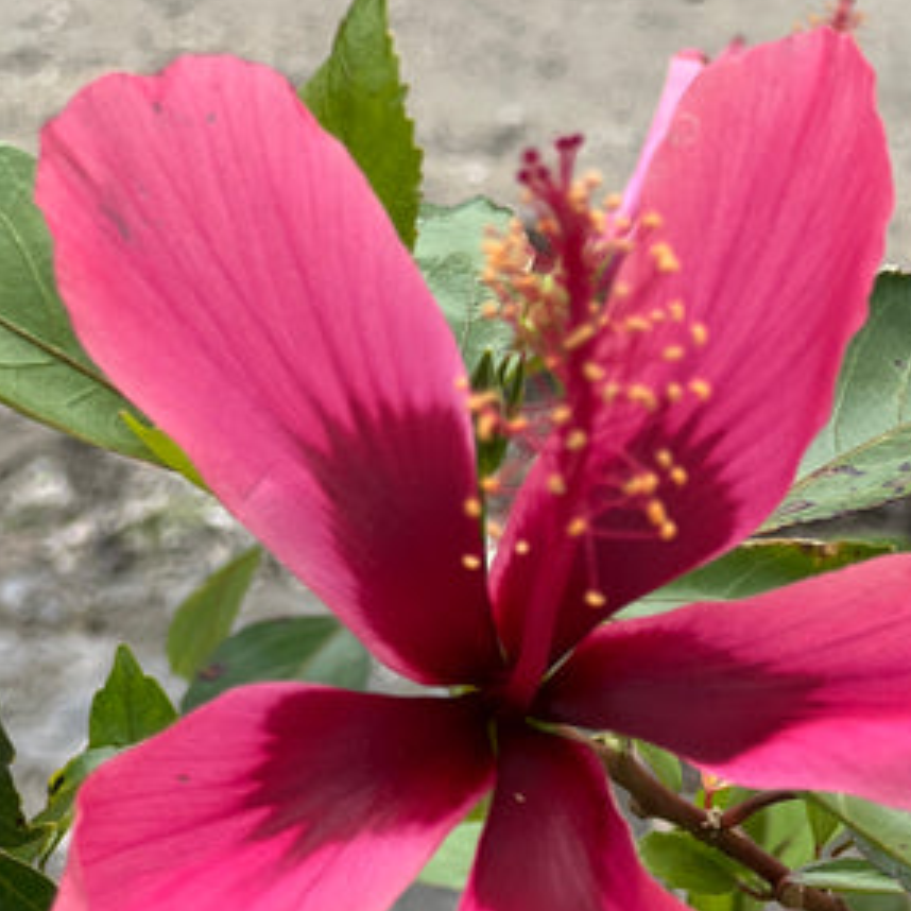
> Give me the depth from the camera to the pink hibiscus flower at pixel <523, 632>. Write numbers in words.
thirty-eight centimetres
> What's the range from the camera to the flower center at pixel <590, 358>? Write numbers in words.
thirty-seven centimetres
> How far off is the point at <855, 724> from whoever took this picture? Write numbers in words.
thirty-five centimetres
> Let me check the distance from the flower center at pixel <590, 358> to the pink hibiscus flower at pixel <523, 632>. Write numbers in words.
three centimetres
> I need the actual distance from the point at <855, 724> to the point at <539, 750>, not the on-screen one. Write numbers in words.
four centimetres
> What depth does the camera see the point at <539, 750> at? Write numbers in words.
thirty-eight centimetres
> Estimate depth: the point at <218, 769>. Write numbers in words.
thirty-five centimetres
